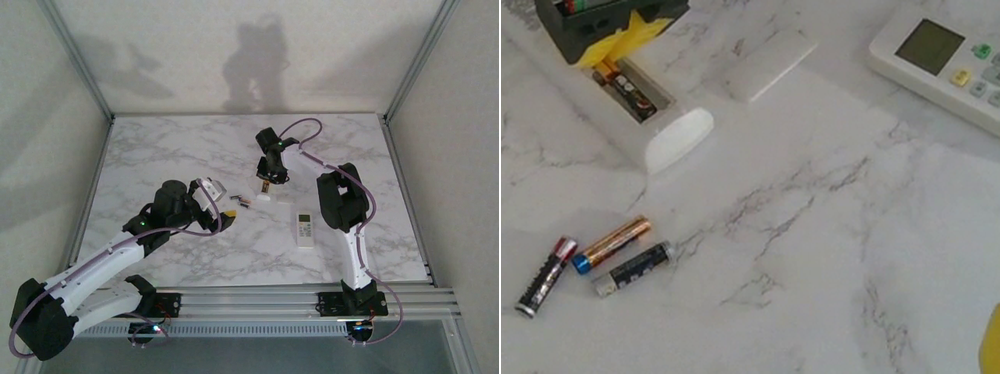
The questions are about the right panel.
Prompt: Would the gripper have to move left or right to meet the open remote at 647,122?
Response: left

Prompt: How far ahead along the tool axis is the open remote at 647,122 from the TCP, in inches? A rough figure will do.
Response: 8

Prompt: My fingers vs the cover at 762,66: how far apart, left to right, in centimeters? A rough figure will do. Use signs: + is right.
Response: +5

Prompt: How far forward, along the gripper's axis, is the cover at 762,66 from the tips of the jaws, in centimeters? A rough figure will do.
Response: 27

